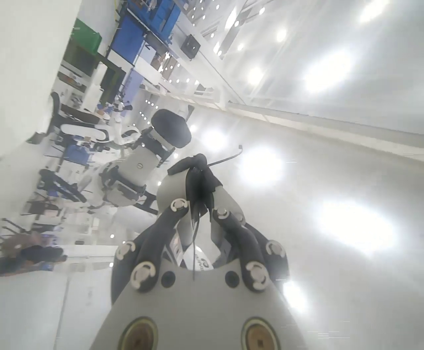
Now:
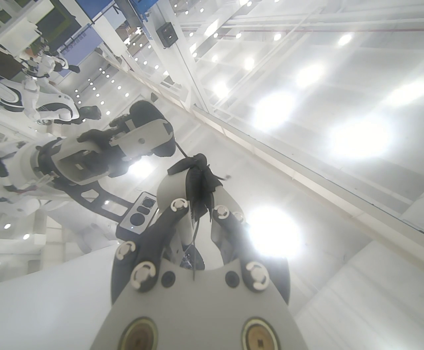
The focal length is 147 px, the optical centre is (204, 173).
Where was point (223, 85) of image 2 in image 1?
[256, 70]
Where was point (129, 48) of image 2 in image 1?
[163, 74]
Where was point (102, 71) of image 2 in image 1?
[148, 102]
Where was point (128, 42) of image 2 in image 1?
[161, 69]
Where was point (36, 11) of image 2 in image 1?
[98, 75]
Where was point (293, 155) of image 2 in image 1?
[370, 119]
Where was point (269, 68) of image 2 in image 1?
[308, 27]
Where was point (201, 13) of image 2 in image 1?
[218, 9]
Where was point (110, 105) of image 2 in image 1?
hidden
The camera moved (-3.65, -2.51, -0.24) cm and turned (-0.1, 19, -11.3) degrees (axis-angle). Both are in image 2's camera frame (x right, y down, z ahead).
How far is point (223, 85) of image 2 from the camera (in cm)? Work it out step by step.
In image 1: (256, 70)
Lens distortion: small
Without the rotation = (256, 70) rotated by (0.1, -19, 11.3) degrees = (223, 84)
Parallax in y = 84 - 85 = -1 px, too small to triangulate
Estimated depth: about 499.8 cm
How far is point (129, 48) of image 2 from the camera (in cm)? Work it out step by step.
In image 1: (163, 74)
Lens distortion: small
Without the rotation = (163, 74) rotated by (0.1, -19, 11.3) degrees = (128, 47)
Parallax in x = 128 - 129 = -1 px, too small to triangulate
Estimated depth: about 512.1 cm
